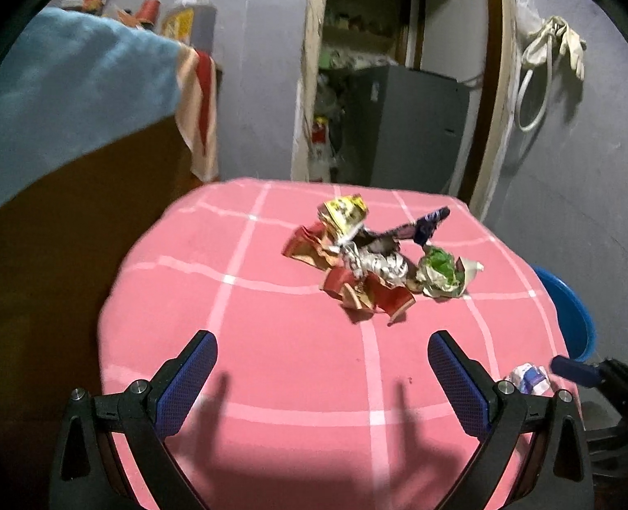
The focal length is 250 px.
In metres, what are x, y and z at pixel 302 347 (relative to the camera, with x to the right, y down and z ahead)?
(-0.007, 0.060, 0.158)

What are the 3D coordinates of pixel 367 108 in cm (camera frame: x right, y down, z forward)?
(25.4, -70.8, 104.9)

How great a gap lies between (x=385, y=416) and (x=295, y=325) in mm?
87

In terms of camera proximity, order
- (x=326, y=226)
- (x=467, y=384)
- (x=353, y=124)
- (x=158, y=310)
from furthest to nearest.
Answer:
(x=353, y=124)
(x=326, y=226)
(x=158, y=310)
(x=467, y=384)

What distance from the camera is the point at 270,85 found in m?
0.54

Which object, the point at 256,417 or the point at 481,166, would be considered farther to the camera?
the point at 481,166

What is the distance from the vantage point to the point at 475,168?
820mm

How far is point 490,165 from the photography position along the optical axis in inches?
29.42

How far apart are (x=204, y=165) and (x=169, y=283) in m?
0.38

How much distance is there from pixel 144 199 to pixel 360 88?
48.95 inches

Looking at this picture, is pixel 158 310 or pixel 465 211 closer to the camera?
pixel 158 310

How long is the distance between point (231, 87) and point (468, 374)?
0.72 meters

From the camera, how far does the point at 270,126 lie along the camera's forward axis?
0.61 m

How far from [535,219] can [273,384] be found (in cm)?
101.0

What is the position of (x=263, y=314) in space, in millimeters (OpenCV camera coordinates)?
(-37, 43, 175)

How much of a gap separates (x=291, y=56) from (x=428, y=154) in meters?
0.84

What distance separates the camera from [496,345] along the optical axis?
0.525 ft

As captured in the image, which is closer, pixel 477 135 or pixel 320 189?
pixel 320 189

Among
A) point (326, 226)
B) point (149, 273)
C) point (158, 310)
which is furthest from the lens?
point (326, 226)

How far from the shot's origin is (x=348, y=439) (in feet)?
0.36

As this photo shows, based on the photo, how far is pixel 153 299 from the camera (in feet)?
0.53

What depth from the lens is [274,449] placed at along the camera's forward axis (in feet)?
0.34

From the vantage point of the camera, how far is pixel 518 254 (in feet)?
2.45
